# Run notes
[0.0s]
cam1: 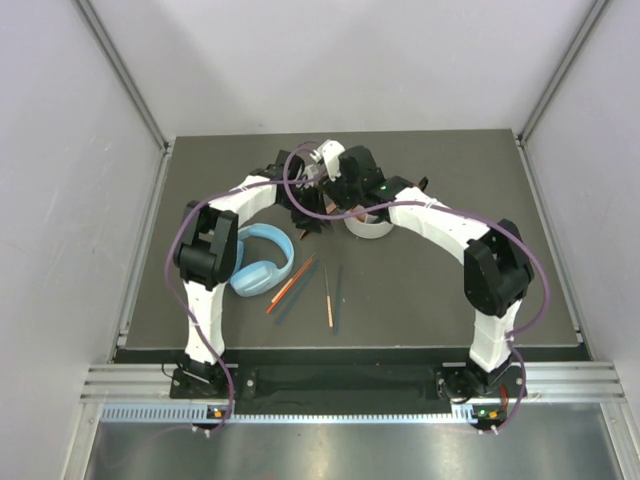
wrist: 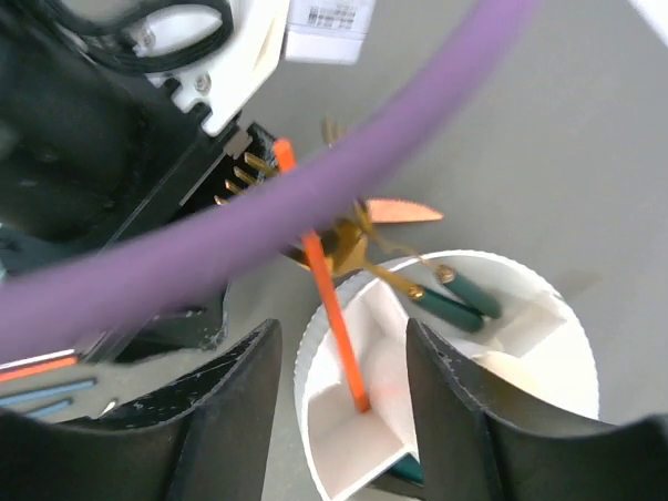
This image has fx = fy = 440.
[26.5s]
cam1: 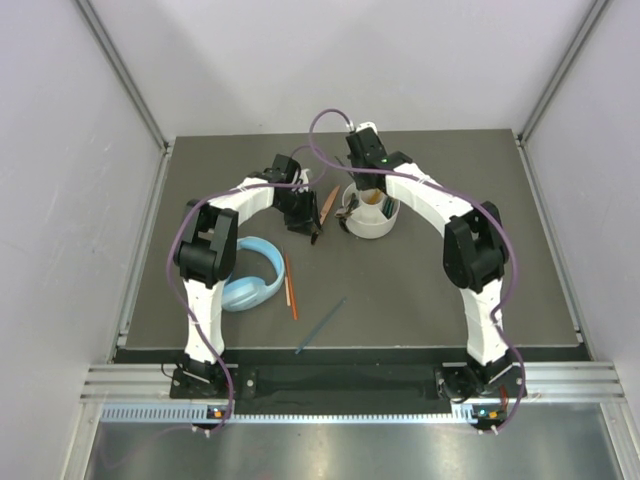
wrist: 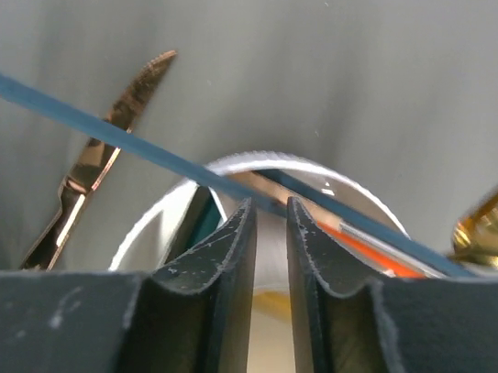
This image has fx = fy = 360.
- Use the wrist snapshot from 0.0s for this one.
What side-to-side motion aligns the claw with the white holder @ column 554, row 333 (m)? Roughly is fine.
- 0.11m to the right
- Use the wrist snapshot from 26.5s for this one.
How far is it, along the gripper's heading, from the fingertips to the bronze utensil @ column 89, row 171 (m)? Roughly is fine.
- 0.06m
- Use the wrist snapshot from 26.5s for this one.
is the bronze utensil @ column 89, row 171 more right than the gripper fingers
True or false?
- false
